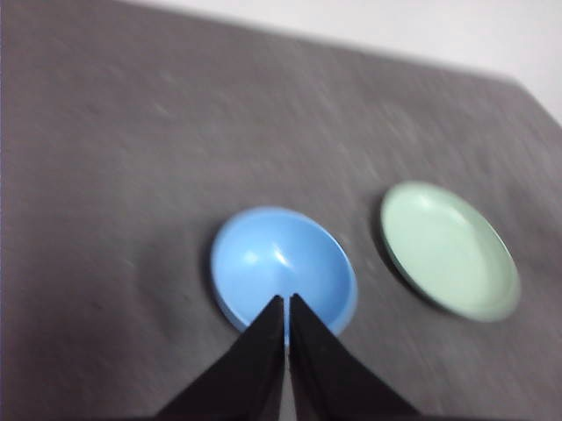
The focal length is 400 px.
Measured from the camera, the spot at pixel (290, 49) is 28.3 in away.
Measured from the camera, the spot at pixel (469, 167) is 27.6 in away.
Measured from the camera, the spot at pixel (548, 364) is 19.1 in away.
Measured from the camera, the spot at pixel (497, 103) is 36.6 in away.
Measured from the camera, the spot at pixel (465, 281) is 20.2 in away.
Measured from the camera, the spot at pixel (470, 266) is 21.0 in away.
